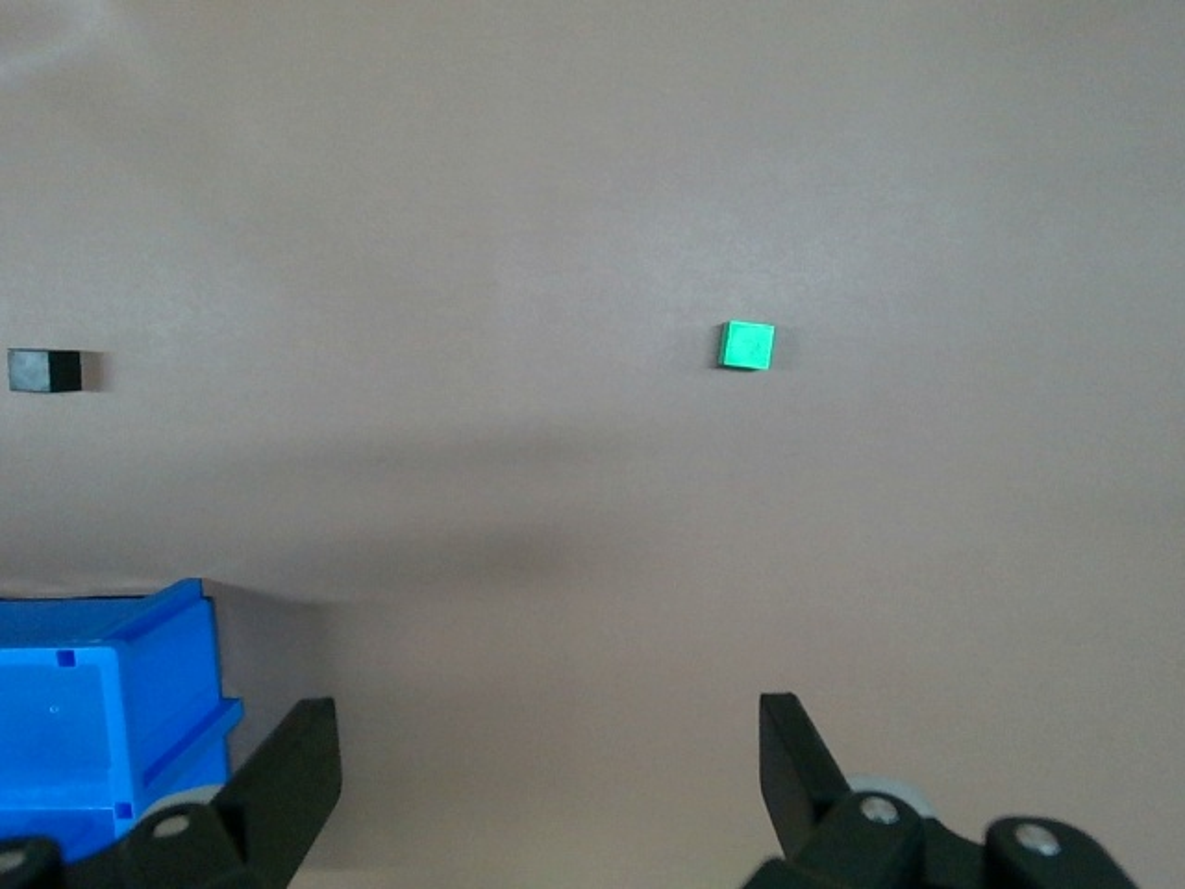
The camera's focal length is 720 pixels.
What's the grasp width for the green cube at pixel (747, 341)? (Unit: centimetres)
about 4.1 centimeters
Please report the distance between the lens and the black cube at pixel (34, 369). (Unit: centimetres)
about 58.8 centimeters
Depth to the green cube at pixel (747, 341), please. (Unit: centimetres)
about 56.6 centimeters
